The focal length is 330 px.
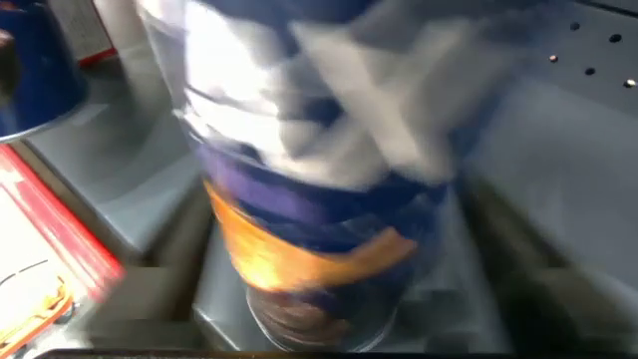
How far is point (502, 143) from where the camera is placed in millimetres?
244

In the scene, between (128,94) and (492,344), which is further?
(128,94)

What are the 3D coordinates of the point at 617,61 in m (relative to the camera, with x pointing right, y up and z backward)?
(0.232, 0.090, -0.250)

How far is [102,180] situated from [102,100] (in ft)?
0.290

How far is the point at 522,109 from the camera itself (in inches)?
10.56

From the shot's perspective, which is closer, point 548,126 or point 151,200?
point 151,200

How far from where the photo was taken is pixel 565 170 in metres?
0.228

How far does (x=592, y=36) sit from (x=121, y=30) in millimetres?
402

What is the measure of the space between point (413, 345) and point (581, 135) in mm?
223

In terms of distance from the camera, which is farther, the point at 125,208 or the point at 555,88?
the point at 555,88

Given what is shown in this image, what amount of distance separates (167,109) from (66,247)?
0.115 m

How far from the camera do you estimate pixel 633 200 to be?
211 mm

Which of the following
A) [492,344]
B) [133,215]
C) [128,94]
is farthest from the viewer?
[128,94]

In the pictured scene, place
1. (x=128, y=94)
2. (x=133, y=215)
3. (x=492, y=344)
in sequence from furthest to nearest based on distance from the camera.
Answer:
(x=128, y=94) → (x=133, y=215) → (x=492, y=344)

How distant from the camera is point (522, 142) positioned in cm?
24.6

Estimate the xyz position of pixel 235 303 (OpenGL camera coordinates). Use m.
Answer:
(-0.039, -0.059, -0.153)

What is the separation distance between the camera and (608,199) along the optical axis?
0.211 meters

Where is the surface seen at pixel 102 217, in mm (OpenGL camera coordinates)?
(-123, -23, -184)

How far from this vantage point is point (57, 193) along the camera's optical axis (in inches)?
7.62

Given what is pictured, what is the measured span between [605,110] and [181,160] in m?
0.327

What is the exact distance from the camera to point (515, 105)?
0.265 m

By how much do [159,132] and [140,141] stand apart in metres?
0.014

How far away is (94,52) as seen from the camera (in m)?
0.260
